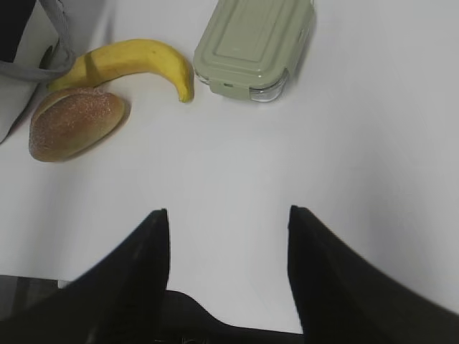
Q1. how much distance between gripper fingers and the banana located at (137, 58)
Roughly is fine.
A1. 14 inches

